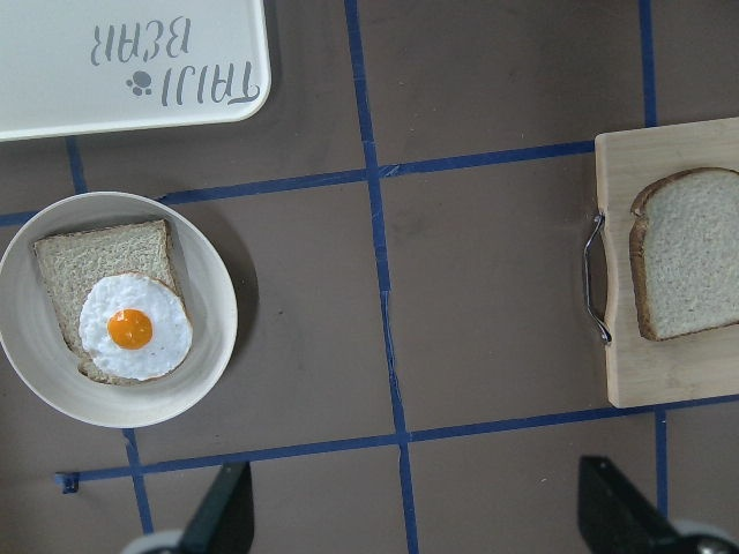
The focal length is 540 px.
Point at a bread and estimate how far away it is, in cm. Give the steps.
Location: (684, 241)
Edge pixels: (684, 171), (684, 334)
Apparent span = 334 − 171 = 163 px
Real span ≈ 13.5 cm
Distance = focal length × real span / apparent span = 540 × 13.5 / 163 = 44.7 cm
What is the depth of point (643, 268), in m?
0.440
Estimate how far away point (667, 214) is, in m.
0.435
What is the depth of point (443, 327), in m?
0.471
